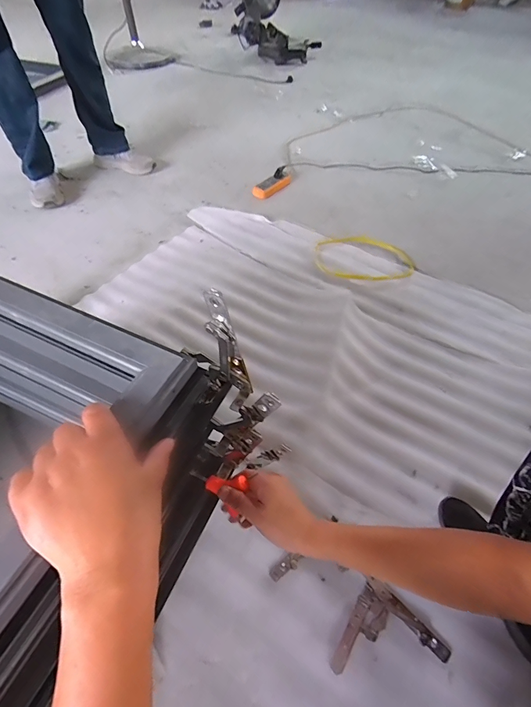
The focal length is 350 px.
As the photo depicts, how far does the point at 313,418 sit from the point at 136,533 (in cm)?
55.0

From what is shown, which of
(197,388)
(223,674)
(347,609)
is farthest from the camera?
(347,609)

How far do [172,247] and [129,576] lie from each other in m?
1.078

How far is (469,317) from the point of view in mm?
996

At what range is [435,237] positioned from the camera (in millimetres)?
1211

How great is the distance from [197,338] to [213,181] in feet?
2.901

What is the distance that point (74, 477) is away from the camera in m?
0.240

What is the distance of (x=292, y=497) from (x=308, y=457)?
271 millimetres

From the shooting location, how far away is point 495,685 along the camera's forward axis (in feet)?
1.676

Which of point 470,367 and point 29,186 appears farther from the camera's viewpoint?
point 29,186

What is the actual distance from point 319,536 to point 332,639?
0.268 metres

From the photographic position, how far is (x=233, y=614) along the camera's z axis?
0.550 m

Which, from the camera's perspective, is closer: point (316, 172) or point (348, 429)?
point (348, 429)

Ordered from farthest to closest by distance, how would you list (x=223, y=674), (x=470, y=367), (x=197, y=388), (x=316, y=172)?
(x=316, y=172) → (x=470, y=367) → (x=223, y=674) → (x=197, y=388)

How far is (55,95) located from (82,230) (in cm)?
137.4

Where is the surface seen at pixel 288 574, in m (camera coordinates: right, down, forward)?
(0.039, 0.373, 0.591)

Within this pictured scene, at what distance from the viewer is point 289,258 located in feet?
3.768

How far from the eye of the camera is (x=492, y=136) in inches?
64.87

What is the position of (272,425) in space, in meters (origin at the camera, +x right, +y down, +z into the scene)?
(0.015, 0.152, 0.735)

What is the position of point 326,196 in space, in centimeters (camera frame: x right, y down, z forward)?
(23.5, -60.3, 134.8)

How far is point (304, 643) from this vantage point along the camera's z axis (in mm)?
538

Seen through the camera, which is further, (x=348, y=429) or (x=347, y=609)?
(x=348, y=429)

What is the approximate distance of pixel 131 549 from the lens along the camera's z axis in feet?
0.721
